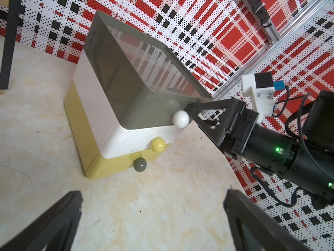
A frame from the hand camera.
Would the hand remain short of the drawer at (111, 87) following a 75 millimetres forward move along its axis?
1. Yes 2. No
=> 1
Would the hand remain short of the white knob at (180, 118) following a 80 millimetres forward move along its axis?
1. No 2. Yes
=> 2
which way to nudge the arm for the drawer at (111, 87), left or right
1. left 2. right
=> 1
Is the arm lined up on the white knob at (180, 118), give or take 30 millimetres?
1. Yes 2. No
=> 2
